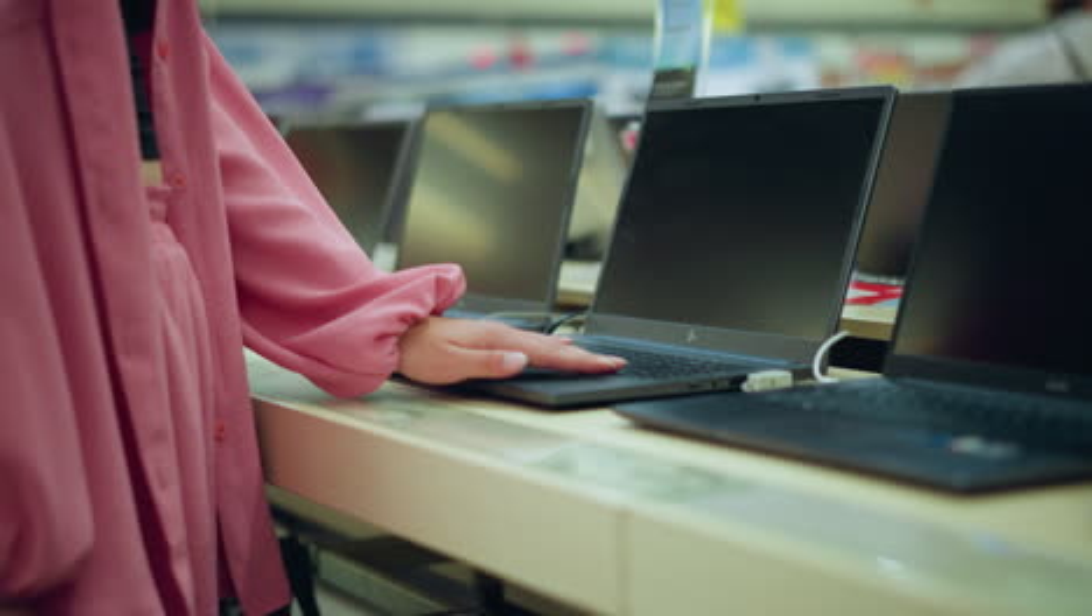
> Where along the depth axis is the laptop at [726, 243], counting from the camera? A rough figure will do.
Estimated at 146 cm.
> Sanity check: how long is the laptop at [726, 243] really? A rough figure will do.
around 37 cm
